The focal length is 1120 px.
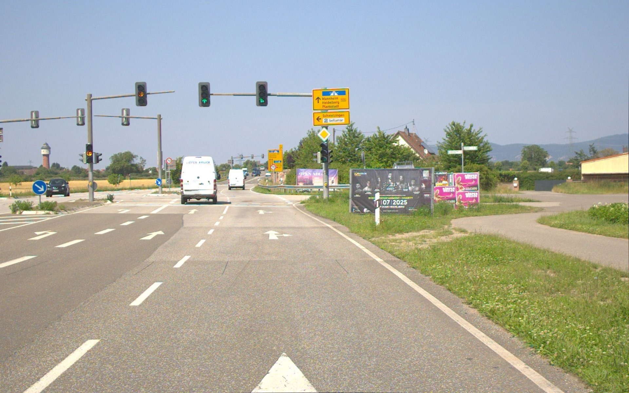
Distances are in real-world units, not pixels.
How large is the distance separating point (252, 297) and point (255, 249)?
995 cm

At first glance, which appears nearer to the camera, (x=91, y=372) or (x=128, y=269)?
(x=91, y=372)

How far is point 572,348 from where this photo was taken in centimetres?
911

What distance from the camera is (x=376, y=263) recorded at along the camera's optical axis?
2022 centimetres

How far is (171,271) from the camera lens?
60.7 ft

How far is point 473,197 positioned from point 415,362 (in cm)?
4464

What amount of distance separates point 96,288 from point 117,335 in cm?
480

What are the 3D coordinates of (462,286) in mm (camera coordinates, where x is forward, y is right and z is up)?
(15199, 2034, -1259)

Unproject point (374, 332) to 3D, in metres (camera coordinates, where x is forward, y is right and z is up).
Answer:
(11.18, 0.61, -1.38)

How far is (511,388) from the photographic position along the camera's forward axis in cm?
812

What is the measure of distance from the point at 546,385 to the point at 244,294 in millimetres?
7055

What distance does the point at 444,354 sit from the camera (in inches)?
380

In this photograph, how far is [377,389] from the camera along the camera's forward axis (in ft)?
26.7

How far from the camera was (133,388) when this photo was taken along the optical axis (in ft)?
26.7

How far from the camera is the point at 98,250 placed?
24249mm

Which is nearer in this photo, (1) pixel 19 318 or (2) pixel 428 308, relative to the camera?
(1) pixel 19 318

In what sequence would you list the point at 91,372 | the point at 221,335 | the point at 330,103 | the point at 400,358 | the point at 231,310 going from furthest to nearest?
the point at 330,103, the point at 231,310, the point at 221,335, the point at 400,358, the point at 91,372

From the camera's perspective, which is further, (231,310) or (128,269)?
(128,269)

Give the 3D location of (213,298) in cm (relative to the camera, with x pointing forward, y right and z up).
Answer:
(1437, -126, -134)

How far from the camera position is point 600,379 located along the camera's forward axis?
8.06 metres

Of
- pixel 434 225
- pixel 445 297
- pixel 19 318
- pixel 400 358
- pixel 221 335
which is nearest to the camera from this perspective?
pixel 400 358

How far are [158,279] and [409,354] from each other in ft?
26.0

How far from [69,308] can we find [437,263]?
25.3 feet
